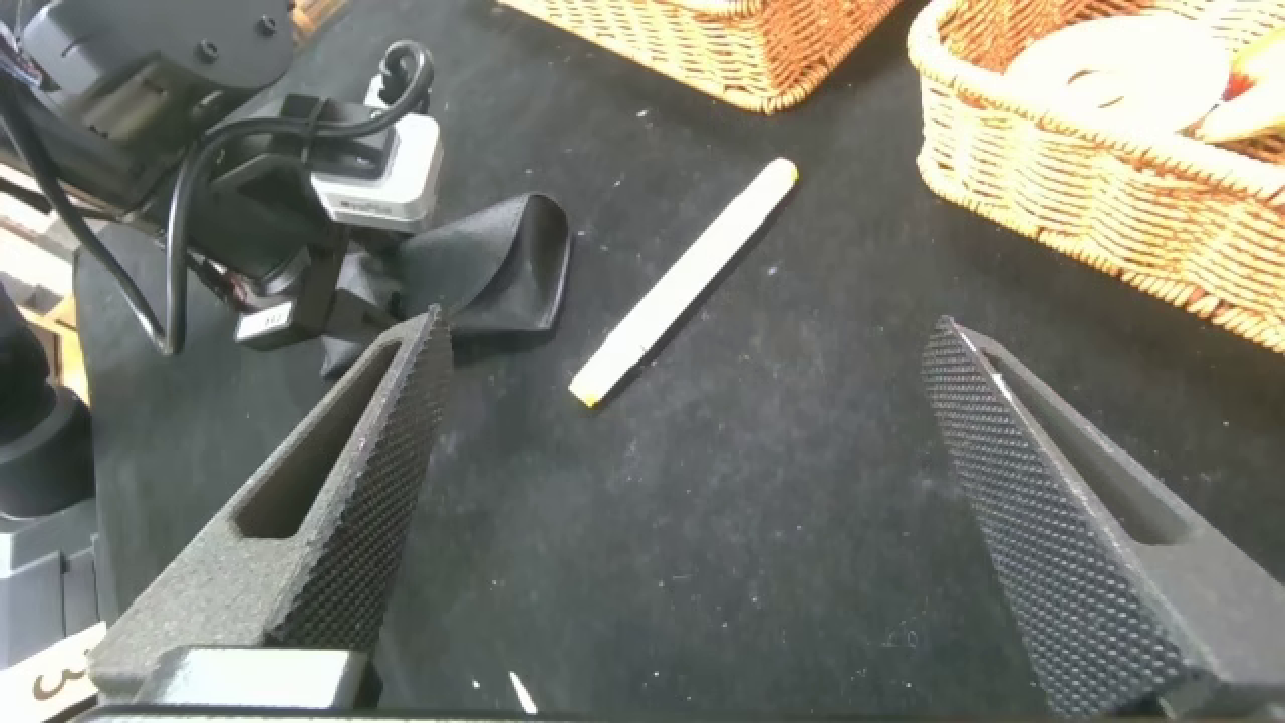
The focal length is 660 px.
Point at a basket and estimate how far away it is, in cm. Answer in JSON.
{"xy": [1157, 203], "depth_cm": 20.3}
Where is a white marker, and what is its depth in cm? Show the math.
Pixel: (627, 344)
Edge pixels: (579, 396), (791, 165)
Span in pixels = sqrt((791 - 579)^2 + (396 - 165)^2) = 314 px
True span: about 15.2 cm
Depth = focal length * true span / span in pixels = 660 * 15.2 / 314 = 31.9 cm
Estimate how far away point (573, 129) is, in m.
0.420
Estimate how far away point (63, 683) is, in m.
0.386
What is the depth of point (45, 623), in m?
0.438
